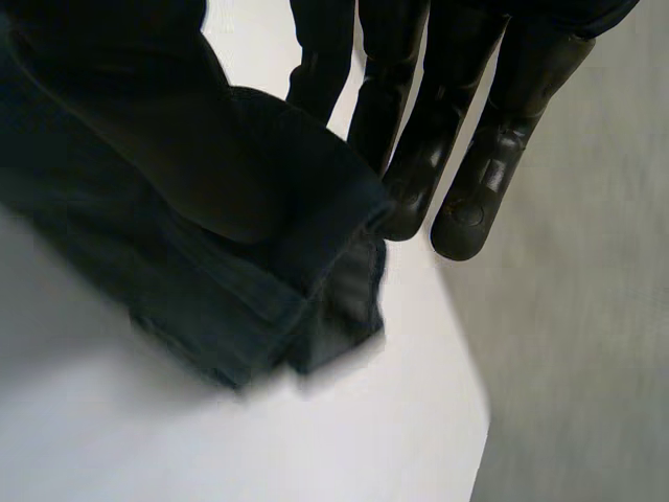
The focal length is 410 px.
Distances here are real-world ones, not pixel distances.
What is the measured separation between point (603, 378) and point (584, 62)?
45.3 cm

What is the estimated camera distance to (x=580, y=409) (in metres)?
0.638

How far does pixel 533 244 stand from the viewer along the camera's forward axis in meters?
0.618

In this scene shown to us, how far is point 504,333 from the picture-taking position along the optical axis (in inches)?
26.37

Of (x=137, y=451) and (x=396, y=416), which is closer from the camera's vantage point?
(x=137, y=451)

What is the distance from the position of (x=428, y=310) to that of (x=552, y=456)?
0.384 metres

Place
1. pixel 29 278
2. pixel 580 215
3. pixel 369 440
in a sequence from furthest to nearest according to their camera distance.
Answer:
pixel 580 215
pixel 369 440
pixel 29 278

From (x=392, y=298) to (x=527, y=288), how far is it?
0.966 ft

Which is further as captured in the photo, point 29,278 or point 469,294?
point 469,294

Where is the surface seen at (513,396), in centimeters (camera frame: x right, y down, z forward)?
(30.6, 25.0, 68.5)

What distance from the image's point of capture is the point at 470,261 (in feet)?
2.195

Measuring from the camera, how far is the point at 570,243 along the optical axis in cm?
59.4

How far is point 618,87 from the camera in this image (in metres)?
0.526

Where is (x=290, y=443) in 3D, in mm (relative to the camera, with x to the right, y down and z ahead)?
(-27, 130, 271)

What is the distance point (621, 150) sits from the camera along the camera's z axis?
21.26 inches

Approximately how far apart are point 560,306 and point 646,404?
7.04 inches

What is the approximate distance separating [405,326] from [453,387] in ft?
0.495

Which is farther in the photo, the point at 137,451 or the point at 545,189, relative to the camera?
the point at 545,189

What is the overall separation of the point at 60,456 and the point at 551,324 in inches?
25.52

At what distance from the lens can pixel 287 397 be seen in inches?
10.97

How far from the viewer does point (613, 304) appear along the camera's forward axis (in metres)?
0.585

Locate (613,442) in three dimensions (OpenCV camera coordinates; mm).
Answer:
(433, 300, 626)

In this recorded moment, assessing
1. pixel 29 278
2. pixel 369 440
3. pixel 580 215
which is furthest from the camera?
pixel 580 215
